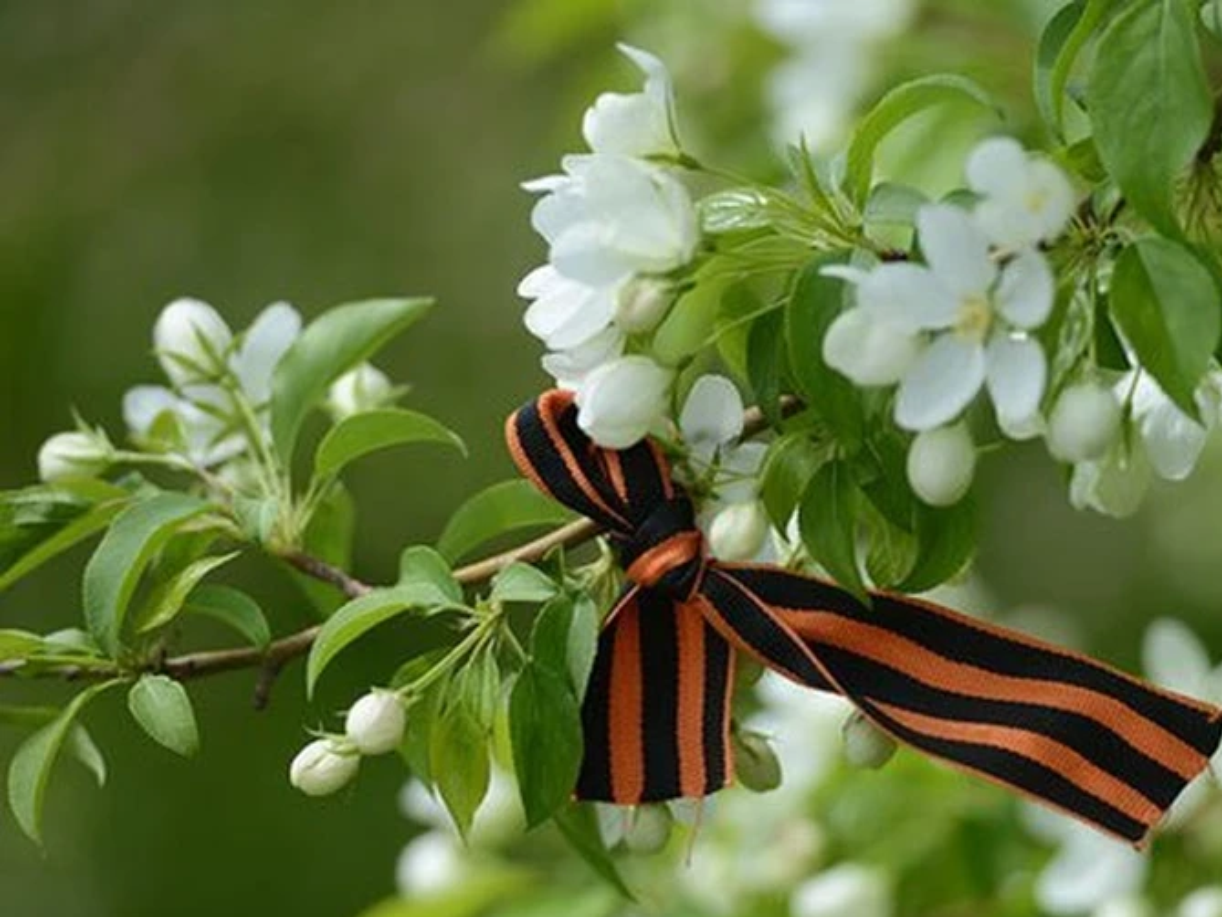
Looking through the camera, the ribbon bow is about 0.613 m away.
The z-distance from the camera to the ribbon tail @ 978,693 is 0.615 m.
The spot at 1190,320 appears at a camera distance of 0.551 m.
